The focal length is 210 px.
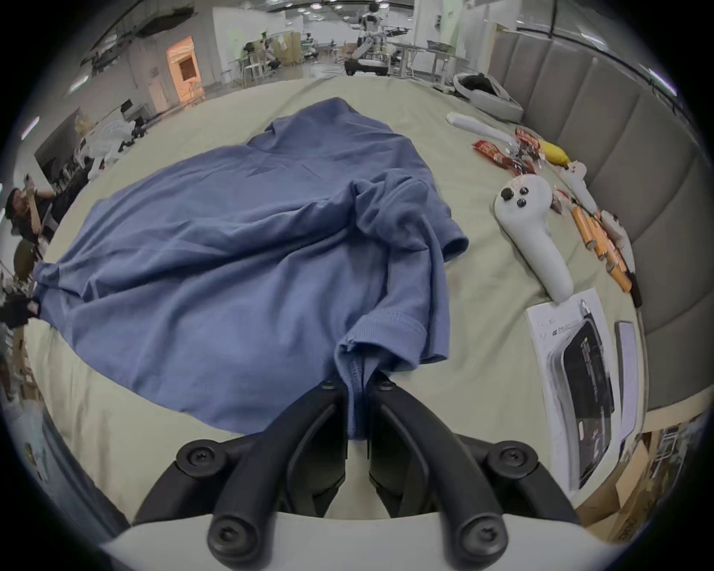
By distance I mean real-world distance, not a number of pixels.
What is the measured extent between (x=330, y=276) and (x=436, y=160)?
19.9cm

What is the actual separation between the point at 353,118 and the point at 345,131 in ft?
0.10

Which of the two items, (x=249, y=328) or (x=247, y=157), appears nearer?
(x=249, y=328)

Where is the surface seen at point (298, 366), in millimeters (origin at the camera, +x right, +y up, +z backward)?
(-34, -46, -114)

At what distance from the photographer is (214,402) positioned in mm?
100

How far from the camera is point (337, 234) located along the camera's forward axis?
0.504 ft

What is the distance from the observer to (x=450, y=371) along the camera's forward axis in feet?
0.38

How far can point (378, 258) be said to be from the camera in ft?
0.48

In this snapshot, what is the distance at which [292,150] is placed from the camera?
0.668 ft

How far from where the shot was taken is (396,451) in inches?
2.38

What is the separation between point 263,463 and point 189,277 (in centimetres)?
15.3

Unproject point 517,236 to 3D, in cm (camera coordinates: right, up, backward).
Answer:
(15.0, 4.7, -15.8)

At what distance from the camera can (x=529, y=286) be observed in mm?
145

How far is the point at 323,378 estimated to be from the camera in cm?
11.4

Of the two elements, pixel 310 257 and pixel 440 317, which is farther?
pixel 310 257

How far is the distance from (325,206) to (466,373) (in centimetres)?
14.6

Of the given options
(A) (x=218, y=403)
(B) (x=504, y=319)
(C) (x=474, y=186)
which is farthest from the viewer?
(C) (x=474, y=186)

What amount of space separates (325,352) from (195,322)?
3.85 inches

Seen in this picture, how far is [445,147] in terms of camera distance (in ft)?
0.78

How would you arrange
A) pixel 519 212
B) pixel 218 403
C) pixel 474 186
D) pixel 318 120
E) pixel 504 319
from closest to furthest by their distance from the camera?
pixel 218 403
pixel 504 319
pixel 519 212
pixel 474 186
pixel 318 120

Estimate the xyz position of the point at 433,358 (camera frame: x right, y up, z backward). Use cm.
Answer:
(4.5, -4.3, -11.6)

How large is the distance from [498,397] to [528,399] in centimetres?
3.2

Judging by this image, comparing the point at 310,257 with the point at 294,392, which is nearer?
the point at 294,392
